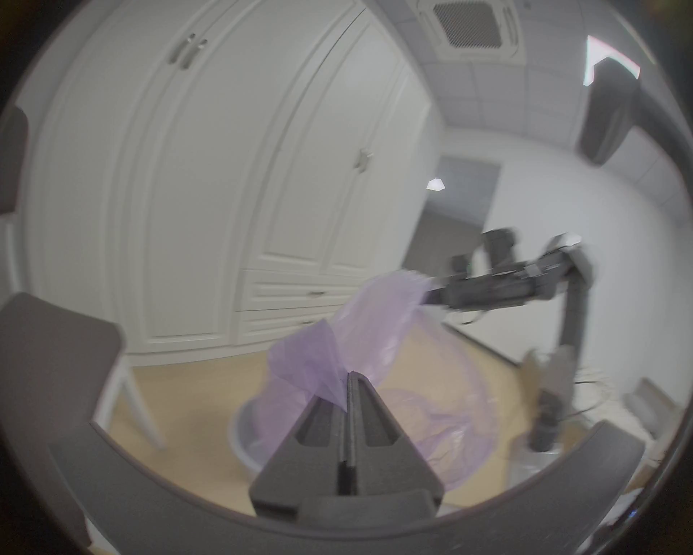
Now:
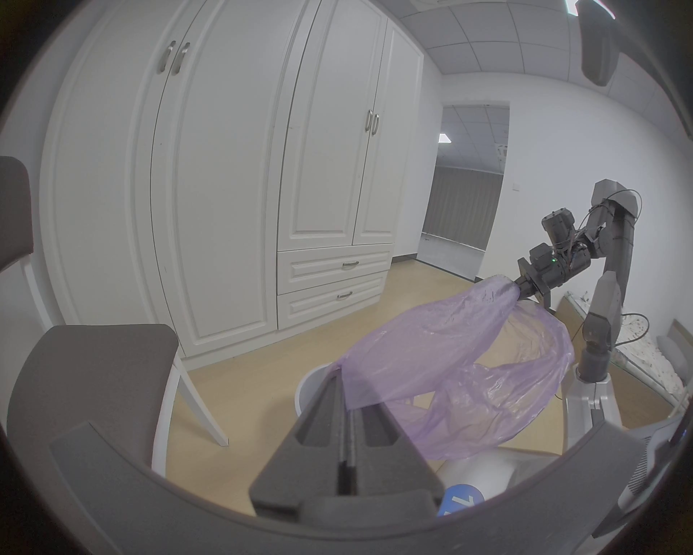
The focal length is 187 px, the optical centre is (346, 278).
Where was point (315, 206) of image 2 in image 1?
[290, 231]
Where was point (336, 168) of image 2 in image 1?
[319, 198]
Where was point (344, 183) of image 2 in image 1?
[324, 214]
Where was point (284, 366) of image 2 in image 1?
[230, 383]
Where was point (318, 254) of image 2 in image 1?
[284, 278]
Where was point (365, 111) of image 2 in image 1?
[358, 148]
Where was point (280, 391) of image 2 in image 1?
[221, 407]
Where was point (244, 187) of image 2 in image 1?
[223, 200]
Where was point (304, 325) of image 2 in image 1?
[260, 345]
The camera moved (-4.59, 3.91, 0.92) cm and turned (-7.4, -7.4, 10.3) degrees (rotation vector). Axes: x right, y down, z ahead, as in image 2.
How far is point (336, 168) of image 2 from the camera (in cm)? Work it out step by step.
Match in image 1: (319, 198)
Lens distortion: too large to triangulate
Depth ~ 69.9 cm
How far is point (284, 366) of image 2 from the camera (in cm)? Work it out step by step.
Match in image 1: (230, 383)
Lens distortion: too large to triangulate
Depth ~ 72.0 cm
